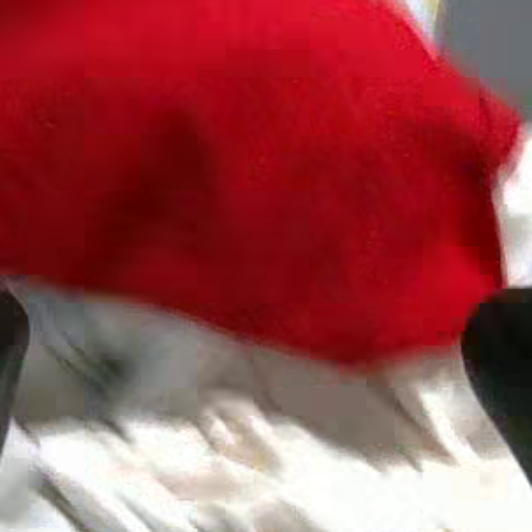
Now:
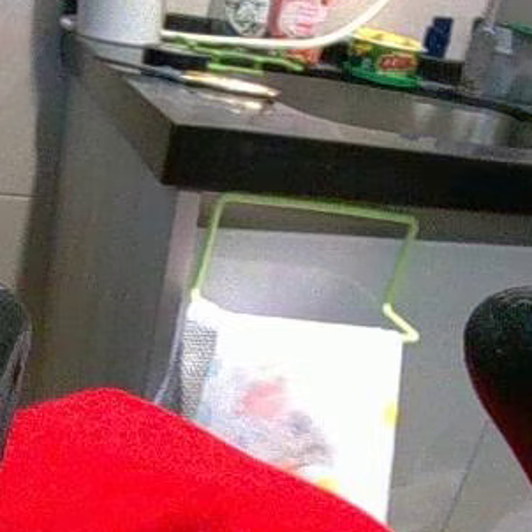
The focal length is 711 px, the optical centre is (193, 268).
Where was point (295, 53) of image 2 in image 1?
out of view
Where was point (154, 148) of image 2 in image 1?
out of view
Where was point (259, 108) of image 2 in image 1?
out of view
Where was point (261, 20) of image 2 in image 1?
out of view
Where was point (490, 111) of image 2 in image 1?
out of view
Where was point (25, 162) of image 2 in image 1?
out of view
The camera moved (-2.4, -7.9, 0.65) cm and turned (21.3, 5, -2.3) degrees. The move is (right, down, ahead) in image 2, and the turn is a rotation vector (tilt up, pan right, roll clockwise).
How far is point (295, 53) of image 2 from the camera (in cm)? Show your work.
Same point in image 1: out of view, so can't triangulate
Estimated depth ≈ 96.3 cm
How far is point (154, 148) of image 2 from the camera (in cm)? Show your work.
Same point in image 1: out of view, so can't triangulate
Estimated depth ≈ 51.2 cm
